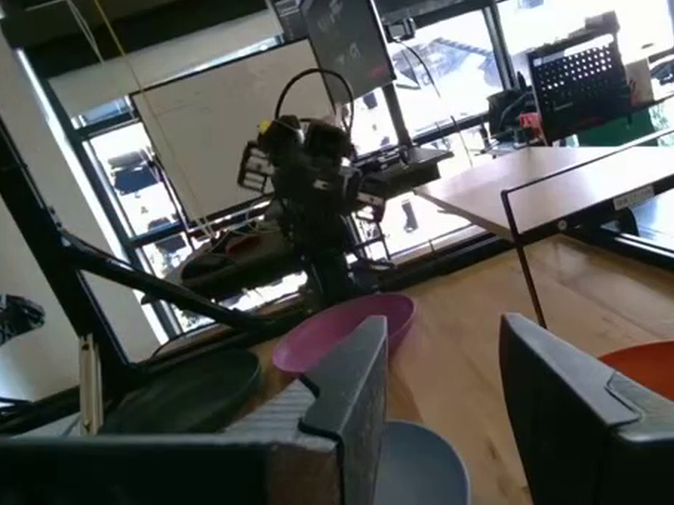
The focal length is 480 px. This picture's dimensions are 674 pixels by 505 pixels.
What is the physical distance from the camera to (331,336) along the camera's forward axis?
67.4 cm

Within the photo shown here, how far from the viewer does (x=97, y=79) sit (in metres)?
3.299

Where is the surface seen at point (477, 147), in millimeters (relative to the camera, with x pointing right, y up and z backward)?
(1030, 768, -3407)

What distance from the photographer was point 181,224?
11.638 ft

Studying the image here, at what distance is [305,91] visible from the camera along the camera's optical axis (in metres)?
2.872

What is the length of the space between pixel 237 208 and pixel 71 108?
1241 mm

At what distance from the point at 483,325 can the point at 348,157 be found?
0.276m

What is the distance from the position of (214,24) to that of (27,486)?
12.193 ft

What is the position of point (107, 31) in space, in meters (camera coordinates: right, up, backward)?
(-1.438, 1.399, -3.230)

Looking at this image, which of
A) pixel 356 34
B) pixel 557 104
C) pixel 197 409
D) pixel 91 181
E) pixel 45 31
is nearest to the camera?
pixel 197 409

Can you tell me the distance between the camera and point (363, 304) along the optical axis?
70.4 centimetres

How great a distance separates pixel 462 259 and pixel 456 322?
0.212m

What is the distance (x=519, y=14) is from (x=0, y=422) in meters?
3.737

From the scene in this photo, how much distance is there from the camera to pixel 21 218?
2.291ft

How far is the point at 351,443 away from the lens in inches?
2.51

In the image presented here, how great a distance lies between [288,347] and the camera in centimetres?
64.5

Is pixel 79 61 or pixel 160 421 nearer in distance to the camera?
pixel 160 421

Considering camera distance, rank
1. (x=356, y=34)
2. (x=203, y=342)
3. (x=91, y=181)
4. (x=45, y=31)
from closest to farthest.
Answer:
(x=203, y=342), (x=356, y=34), (x=45, y=31), (x=91, y=181)

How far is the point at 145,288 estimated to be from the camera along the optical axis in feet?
2.495

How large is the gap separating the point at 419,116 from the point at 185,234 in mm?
1845

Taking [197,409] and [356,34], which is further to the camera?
[356,34]

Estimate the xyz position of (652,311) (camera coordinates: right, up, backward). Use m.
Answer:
(0.311, -0.059, -0.437)

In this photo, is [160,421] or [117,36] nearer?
[160,421]
